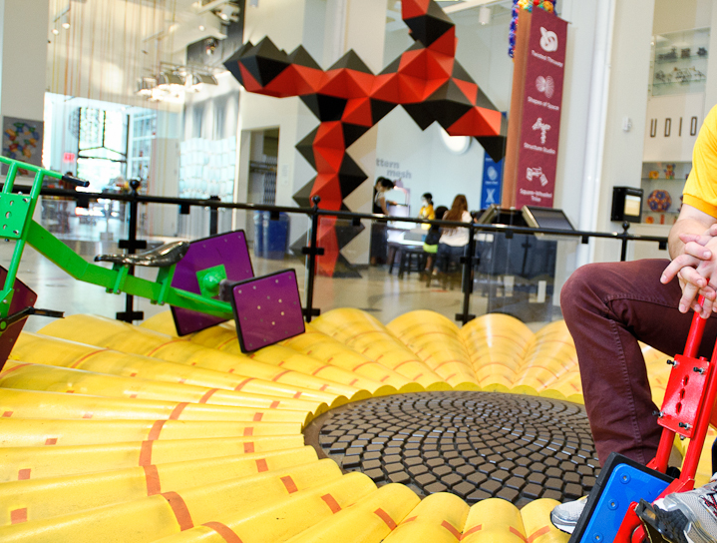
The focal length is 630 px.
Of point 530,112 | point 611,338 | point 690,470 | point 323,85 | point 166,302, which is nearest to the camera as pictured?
point 690,470

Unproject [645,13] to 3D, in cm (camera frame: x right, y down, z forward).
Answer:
(330, -297, 690)

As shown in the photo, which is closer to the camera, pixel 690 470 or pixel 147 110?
pixel 690 470

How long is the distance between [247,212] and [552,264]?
242 centimetres

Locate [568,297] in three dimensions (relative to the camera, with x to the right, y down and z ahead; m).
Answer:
(0.49, 0.06, 1.41)

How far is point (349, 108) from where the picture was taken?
8106mm

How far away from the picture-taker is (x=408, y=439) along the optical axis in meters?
2.10

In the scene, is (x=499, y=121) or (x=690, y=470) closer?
(x=690, y=470)

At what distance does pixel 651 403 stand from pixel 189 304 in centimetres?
235

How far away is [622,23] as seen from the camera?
6.76 metres

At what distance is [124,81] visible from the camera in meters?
12.2

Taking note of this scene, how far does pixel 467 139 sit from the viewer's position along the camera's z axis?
14.0 metres

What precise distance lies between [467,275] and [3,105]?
10508mm

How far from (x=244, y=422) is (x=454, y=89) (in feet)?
18.1

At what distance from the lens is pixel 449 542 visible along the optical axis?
1430mm

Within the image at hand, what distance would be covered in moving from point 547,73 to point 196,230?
4503 mm

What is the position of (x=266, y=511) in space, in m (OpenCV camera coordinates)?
(-0.20, 0.55, 1.50)

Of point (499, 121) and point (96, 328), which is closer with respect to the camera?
point (96, 328)

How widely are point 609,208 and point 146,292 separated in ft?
17.8

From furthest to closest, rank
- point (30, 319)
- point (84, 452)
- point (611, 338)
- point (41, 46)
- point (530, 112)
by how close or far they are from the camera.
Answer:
point (41, 46), point (530, 112), point (30, 319), point (84, 452), point (611, 338)

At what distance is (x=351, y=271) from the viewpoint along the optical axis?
4685mm

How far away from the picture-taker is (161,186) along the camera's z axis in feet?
44.7

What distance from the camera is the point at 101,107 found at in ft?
41.2
